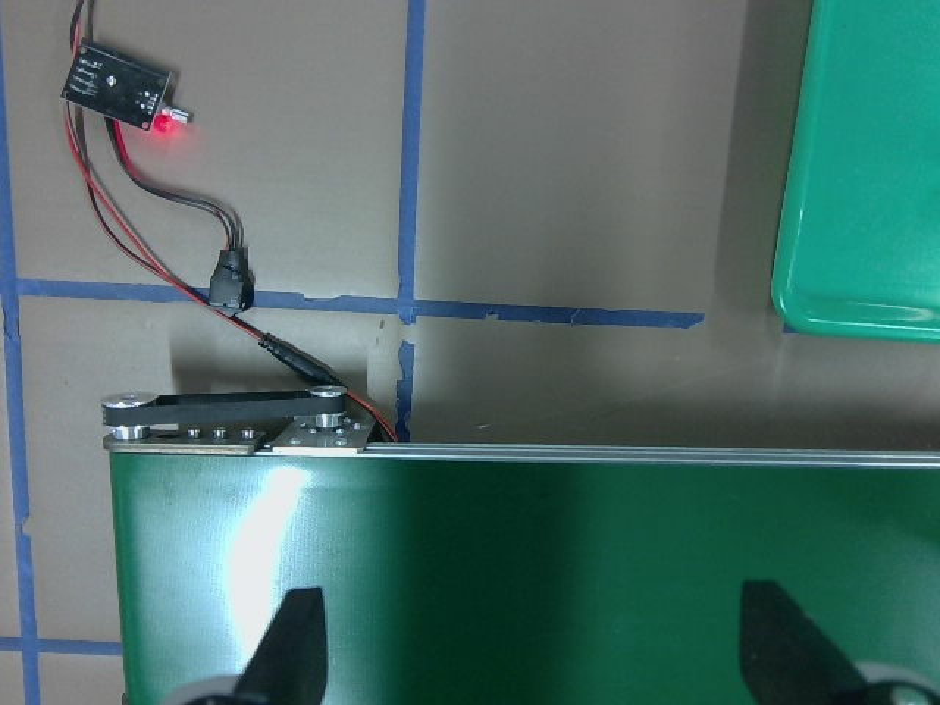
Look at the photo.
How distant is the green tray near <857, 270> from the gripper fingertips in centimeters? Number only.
36.3

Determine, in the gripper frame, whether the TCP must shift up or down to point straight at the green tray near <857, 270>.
up

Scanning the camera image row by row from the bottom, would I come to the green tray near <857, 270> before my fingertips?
no

